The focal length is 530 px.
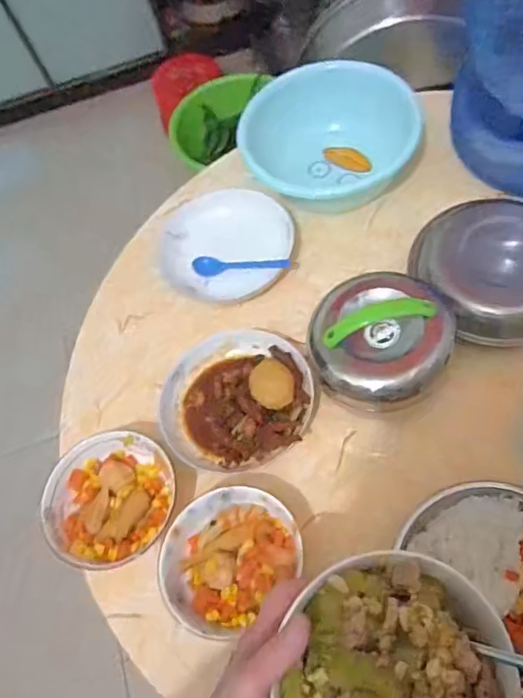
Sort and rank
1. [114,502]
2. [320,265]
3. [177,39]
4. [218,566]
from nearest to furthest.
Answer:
[218,566]
[114,502]
[320,265]
[177,39]

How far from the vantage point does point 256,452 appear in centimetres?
57.6

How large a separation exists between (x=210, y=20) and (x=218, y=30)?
4.3cm

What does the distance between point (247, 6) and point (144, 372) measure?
80.02 inches

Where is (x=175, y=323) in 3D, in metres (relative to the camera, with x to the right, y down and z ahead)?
(-0.108, -0.029, 0.718)

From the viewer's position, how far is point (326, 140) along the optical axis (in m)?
0.789

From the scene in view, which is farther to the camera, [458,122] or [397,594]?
[458,122]

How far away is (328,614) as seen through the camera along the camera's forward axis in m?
0.321

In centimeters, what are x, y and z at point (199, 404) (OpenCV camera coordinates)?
(-7.0, 6.6, 62.3)

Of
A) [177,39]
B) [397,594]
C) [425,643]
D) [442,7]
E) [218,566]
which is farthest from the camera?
[177,39]

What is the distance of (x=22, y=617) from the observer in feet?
4.242

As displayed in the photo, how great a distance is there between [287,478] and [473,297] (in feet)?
0.972

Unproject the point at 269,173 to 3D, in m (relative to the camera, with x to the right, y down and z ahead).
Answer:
(0.015, -0.232, 0.761)

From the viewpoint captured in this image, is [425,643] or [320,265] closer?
[425,643]

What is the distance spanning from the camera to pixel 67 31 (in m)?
2.301

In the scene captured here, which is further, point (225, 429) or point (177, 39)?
point (177, 39)

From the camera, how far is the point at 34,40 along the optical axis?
2316 millimetres

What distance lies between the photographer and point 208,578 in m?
0.501

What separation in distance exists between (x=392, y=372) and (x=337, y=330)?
2.75 inches

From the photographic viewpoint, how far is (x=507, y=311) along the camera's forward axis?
58.5 cm

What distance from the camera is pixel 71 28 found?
2.298 metres

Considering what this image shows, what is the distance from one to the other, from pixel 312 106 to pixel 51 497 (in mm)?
604

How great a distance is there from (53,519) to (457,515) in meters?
0.419
